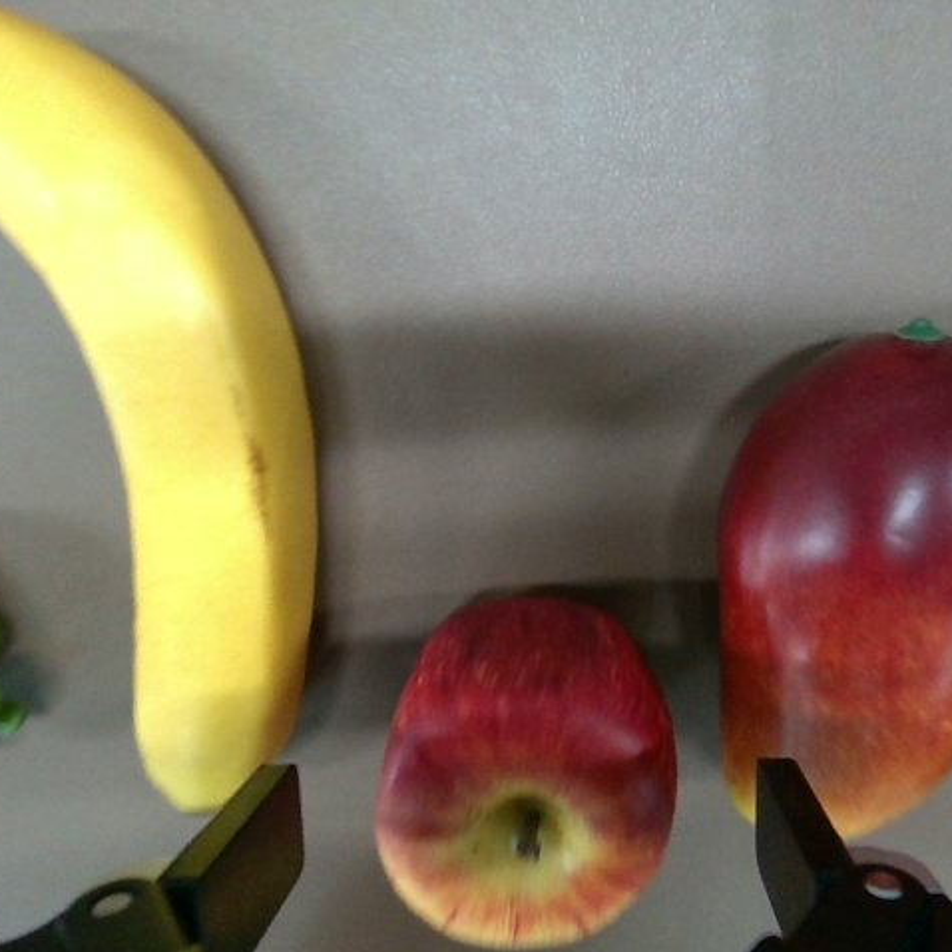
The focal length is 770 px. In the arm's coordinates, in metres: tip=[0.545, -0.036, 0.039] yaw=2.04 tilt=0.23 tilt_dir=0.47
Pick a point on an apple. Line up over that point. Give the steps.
Apple: pixel (528, 771)
Spot straight below the gripper: (533, 778)
Offset right in the image ≈ 0.000 m
Offset up in the image ≈ 0.009 m
Image right, in the arm's axes = (cos(yaw), sin(yaw)) = (cos(2.04), sin(2.04)) = (-0.452, 0.892)
Image up, in the arm's axes = (-sin(yaw), cos(yaw)) = (-0.892, -0.452)
Move = offset right * image right + offset up * image up = 0.000 * (-0.452, 0.892) + 0.009 * (-0.892, -0.452) = (-0.008, -0.004) m
Goal = tip + move = (0.545, -0.036) + (-0.008, -0.004) = (0.537, -0.040) m
Distance to move = sqrt((-0.008)^2 + (-0.004)^2) = 0.009 m
Lined up before moving (within 0.02 m)? 0.009 < 0.02, so yes
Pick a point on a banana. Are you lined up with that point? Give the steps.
Banana: pixel (78, 164)
Spot straight below the gripper: (533, 778)
Offset right in the image ≈ -0.082 m
Offset up in the image ≈ 0.125 m
Image right, in the arm's axes = (cos(yaw), sin(yaw)) = (cos(2.04), sin(2.04)) = (-0.452, 0.892)
Image up, in the arm's axes = (-sin(yaw), cos(yaw)) = (-0.892, -0.452)
Move = offset right * image right + offset up * image up = -0.082 * (-0.452, 0.892) + 0.125 * (-0.892, -0.452) = (-0.074, -0.130) m
Goal = tip + move = (0.545, -0.036) + (-0.074, -0.130) = (0.471, -0.166) m
Distance to move = sqrt((-0.074)^2 + (-0.130)^2) = 0.150 m
Lined up (within 0.02 m)? 0.150 >= 0.02, so no
